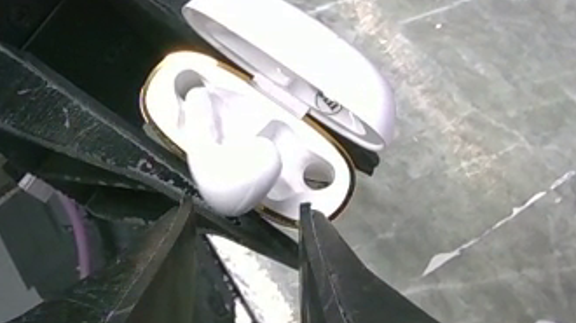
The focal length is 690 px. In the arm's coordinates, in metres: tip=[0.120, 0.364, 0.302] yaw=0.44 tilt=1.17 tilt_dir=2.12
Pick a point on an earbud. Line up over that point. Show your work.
Earbud: at (233, 173)
Going straight down, the gripper lands at: (242, 224)
Offset right in the picture: about 0.002 m
Offset up in the picture: about 0.008 m
Picture right, in the arm's axes = (cos(yaw), sin(yaw)) = (cos(0.44), sin(0.44)) = (0.905, 0.426)
Picture up, in the arm's axes = (-sin(yaw), cos(yaw)) = (-0.426, 0.905)
Move = offset right * picture right + offset up * picture up = 0.002 * (0.905, 0.426) + 0.008 * (-0.426, 0.905) = (-0.002, 0.008) m
Target = tip + move = (0.120, 0.364) + (-0.002, 0.008) = (0.118, 0.372) m
Distance to move = sqrt((-0.002)^2 + 0.008^2) = 0.008 m
Lined up already (within 0.02 m)? 0.008 < 0.02, so yes
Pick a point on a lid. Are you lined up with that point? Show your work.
Lid: at (264, 34)
Going straight down, the gripper lands at: (242, 224)
Offset right in the picture: about 0.009 m
Offset up in the picture: about 0.036 m
Picture right, in the arm's axes = (cos(yaw), sin(yaw)) = (cos(0.44), sin(0.44)) = (0.905, 0.426)
Picture up, in the arm's axes = (-sin(yaw), cos(yaw)) = (-0.426, 0.905)
Move = offset right * picture right + offset up * picture up = 0.009 * (0.905, 0.426) + 0.036 * (-0.426, 0.905) = (-0.007, 0.036) m
Target = tip + move = (0.120, 0.364) + (-0.007, 0.036) = (0.113, 0.400) m
Distance to move = sqrt((-0.007)^2 + 0.036^2) = 0.037 m
Lined up (within 0.02 m)? 0.037 >= 0.02, so no
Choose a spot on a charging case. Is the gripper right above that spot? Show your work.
Charging case: at (295, 82)
Going straight down, the gripper lands at: (242, 224)
Offset right in the picture: about 0.013 m
Offset up in the picture: about 0.030 m
Picture right, in the arm's axes = (cos(yaw), sin(yaw)) = (cos(0.44), sin(0.44)) = (0.905, 0.426)
Picture up, in the arm's axes = (-sin(yaw), cos(yaw)) = (-0.426, 0.905)
Move = offset right * picture right + offset up * picture up = 0.013 * (0.905, 0.426) + 0.030 * (-0.426, 0.905) = (-0.001, 0.033) m
Target = tip + move = (0.120, 0.364) + (-0.001, 0.033) = (0.119, 0.397) m
Distance to move = sqrt((-0.001)^2 + 0.033^2) = 0.033 m
Lined up (within 0.02 m)? 0.033 >= 0.02, so no
